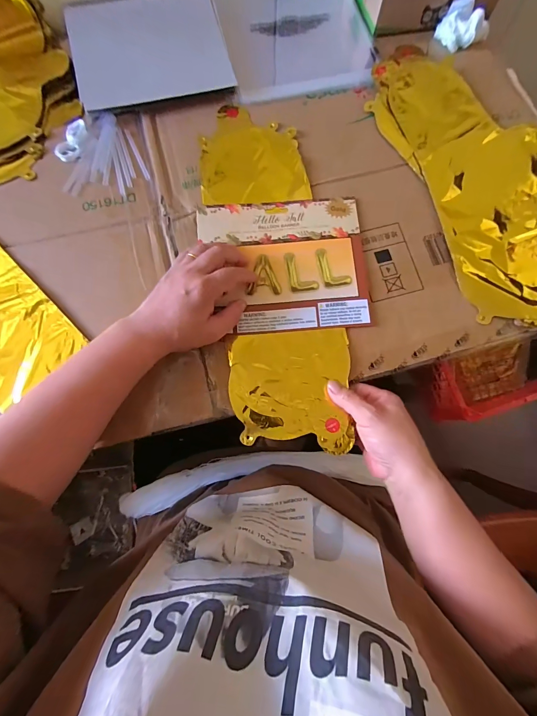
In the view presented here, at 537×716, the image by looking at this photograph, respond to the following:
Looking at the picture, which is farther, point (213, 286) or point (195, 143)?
point (195, 143)

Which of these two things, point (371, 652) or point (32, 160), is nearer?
point (371, 652)

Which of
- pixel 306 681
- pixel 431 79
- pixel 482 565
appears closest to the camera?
pixel 306 681

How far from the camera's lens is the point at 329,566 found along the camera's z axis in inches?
11.46

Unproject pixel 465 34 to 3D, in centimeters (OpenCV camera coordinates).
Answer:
(27.7, -45.6, 43.9)

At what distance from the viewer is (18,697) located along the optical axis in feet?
0.57

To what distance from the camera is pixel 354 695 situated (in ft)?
0.55

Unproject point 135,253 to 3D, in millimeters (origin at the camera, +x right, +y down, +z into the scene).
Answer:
(-155, -122, 373)

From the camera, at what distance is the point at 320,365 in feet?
1.15

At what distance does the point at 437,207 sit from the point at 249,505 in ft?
1.41

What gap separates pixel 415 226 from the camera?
0.39m

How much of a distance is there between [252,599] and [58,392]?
210 millimetres

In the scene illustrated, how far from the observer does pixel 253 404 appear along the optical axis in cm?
34.2

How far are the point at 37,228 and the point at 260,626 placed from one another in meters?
0.46

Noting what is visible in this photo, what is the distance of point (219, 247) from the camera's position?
12.88 inches

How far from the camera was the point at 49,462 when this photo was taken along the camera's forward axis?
24.3 centimetres

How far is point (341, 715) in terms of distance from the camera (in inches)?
6.42

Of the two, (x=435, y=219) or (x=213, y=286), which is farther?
(x=435, y=219)

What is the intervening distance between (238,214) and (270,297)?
0.11 m

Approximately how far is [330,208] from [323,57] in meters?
0.42

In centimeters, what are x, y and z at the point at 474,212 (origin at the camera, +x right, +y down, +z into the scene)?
(25.4, -17.9, 38.7)

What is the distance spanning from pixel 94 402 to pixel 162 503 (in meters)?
0.25

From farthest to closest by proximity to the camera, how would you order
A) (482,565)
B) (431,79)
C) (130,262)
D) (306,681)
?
1. (431,79)
2. (130,262)
3. (482,565)
4. (306,681)
